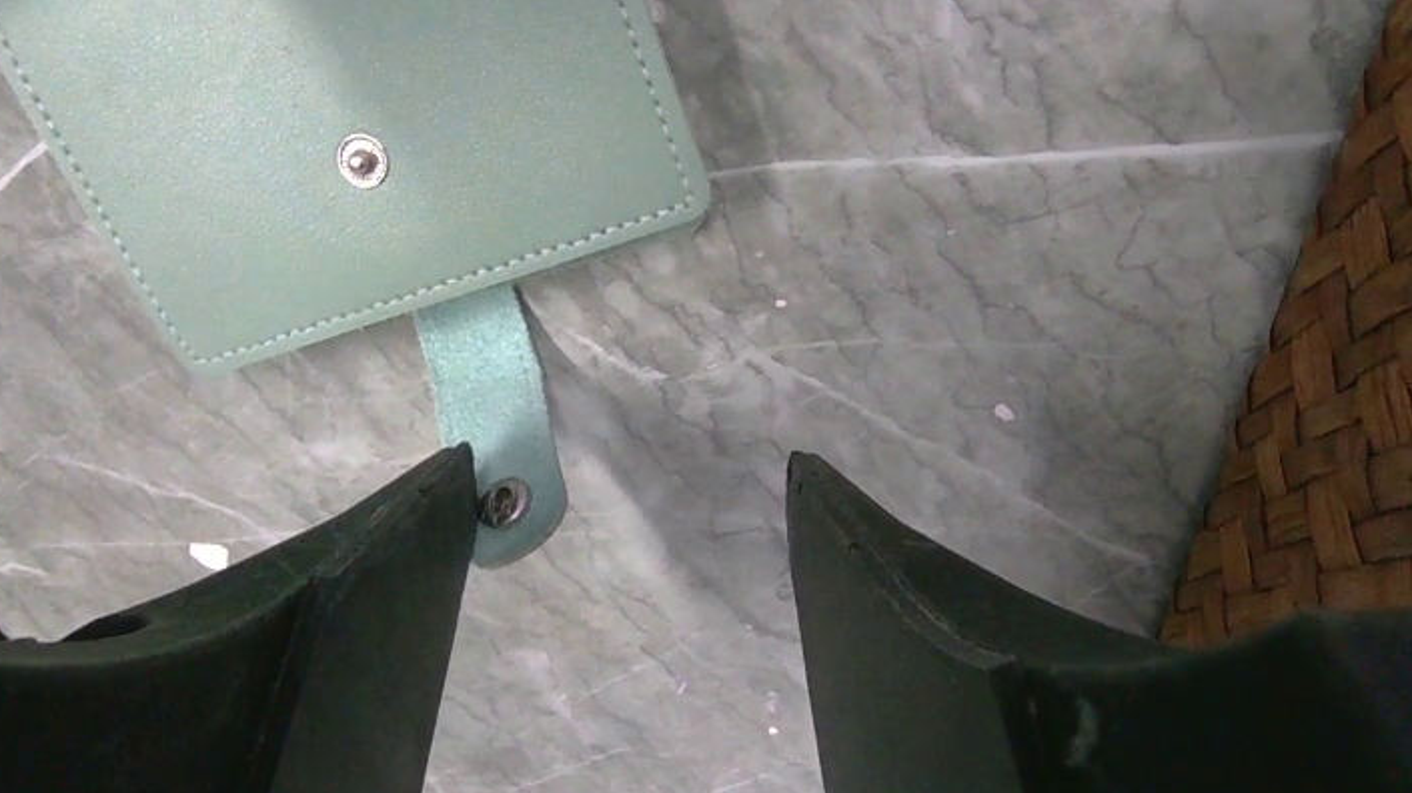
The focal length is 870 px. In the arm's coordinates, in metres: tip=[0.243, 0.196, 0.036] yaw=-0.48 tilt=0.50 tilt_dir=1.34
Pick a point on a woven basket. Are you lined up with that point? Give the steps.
Woven basket: at (1346, 525)
Going straight down, the gripper lands at: (650, 400)
Offset right in the image: about 0.109 m
Offset up in the image: about 0.003 m
Image right, in the arm's axes = (cos(yaw), sin(yaw)) = (cos(-0.48), sin(-0.48)) = (0.887, -0.462)
Image up, in the arm's axes = (-sin(yaw), cos(yaw)) = (0.462, 0.887)
Move = offset right * image right + offset up * image up = 0.109 * (0.887, -0.462) + 0.003 * (0.462, 0.887) = (0.098, -0.048) m
Goal = tip + move = (0.243, 0.196) + (0.098, -0.048) = (0.341, 0.148) m
Length of the move = sqrt(0.098^2 + (-0.048)^2) = 0.109 m
Lined up (within 0.02 m)? 0.109 >= 0.02, so no
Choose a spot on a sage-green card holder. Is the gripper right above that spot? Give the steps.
Sage-green card holder: at (339, 75)
Going straight down, the gripper lands at: (650, 400)
Offset right in the image: about -0.046 m
Offset up in the image: about 0.064 m
Image right, in the arm's axes = (cos(yaw), sin(yaw)) = (cos(-0.48), sin(-0.48)) = (0.887, -0.462)
Image up, in the arm's axes = (-sin(yaw), cos(yaw)) = (0.462, 0.887)
Move = offset right * image right + offset up * image up = -0.046 * (0.887, -0.462) + 0.064 * (0.462, 0.887) = (-0.011, 0.078) m
Goal = tip + move = (0.243, 0.196) + (-0.011, 0.078) = (0.232, 0.274) m
Length of the move = sqrt((-0.011)^2 + 0.078^2) = 0.079 m
Lined up (within 0.02 m)? 0.079 >= 0.02, so no
